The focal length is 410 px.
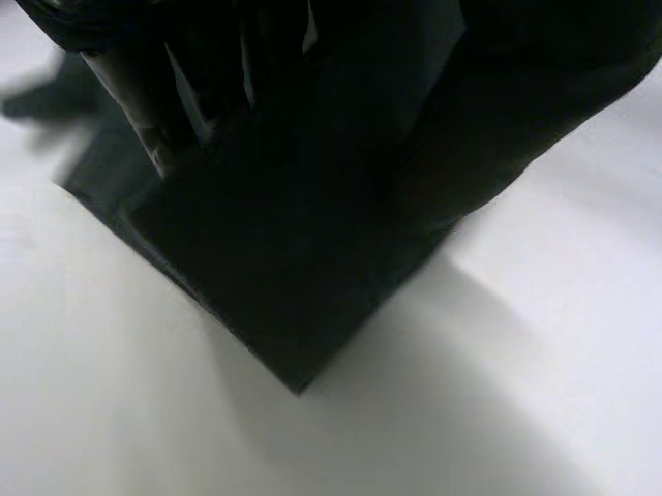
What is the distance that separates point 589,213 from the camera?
29.3cm

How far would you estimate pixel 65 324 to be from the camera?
24.9cm

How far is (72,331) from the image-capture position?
24.7cm

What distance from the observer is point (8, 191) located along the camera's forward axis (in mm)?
306

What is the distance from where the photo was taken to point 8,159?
0.32 m

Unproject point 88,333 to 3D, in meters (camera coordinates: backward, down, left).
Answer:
(-0.247, 0.050, 0.149)

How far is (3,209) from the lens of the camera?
29.7cm

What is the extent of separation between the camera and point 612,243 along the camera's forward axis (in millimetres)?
280

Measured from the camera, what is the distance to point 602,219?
290mm

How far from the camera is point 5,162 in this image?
322 millimetres
